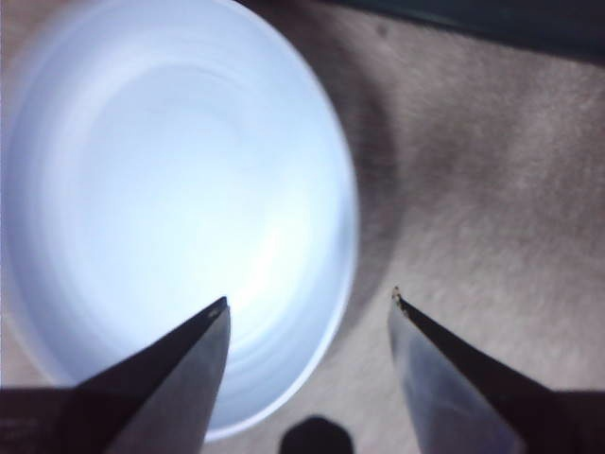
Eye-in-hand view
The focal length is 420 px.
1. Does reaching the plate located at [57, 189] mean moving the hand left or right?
I'm going with left.
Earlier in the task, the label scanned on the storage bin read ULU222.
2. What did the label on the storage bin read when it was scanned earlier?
ULU222
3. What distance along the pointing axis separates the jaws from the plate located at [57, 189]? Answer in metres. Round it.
0.12 m from the fingertips.
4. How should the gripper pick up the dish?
Grip it gently by the rim and keep it level as it lifts.
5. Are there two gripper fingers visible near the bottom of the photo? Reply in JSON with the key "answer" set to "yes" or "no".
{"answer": "yes"}
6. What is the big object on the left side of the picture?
A pale round plate
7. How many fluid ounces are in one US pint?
16 fluid ounces
